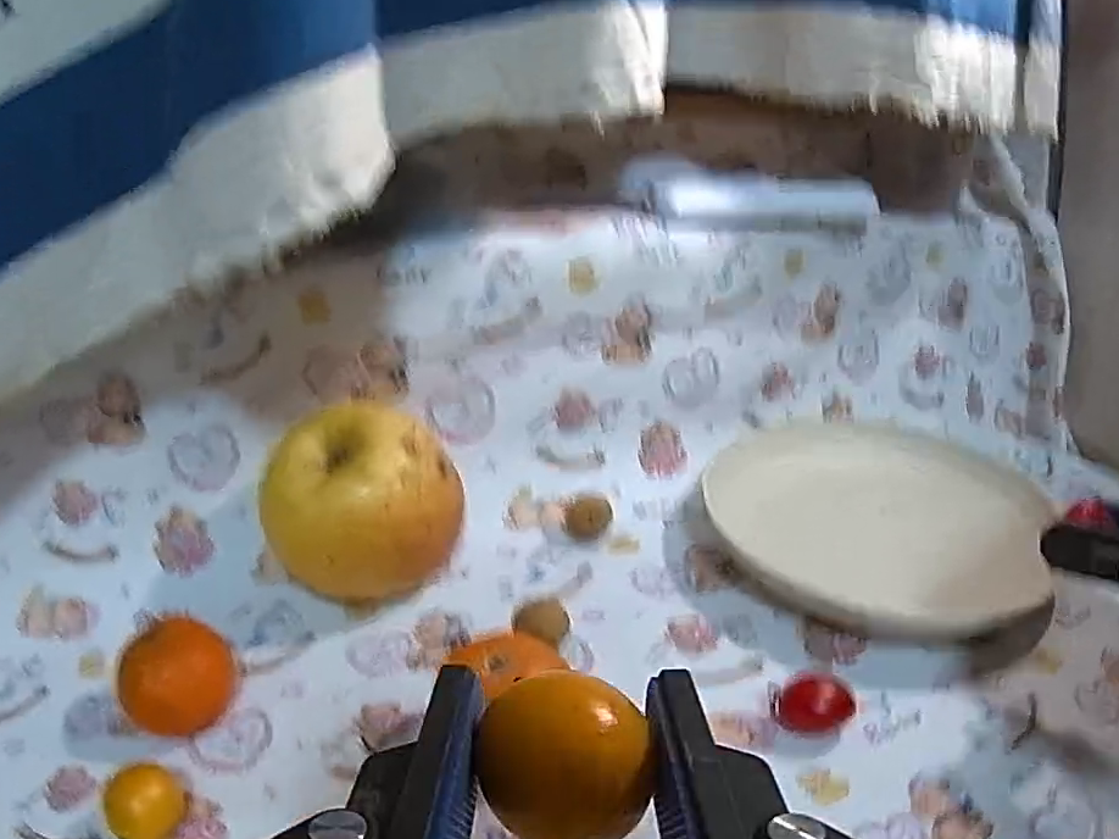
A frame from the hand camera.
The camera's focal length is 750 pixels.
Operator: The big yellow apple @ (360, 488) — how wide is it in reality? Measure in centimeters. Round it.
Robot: approximately 9cm
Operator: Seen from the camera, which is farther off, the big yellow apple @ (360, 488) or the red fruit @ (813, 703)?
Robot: the big yellow apple
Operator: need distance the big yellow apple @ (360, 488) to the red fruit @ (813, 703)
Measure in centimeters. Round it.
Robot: approximately 19cm
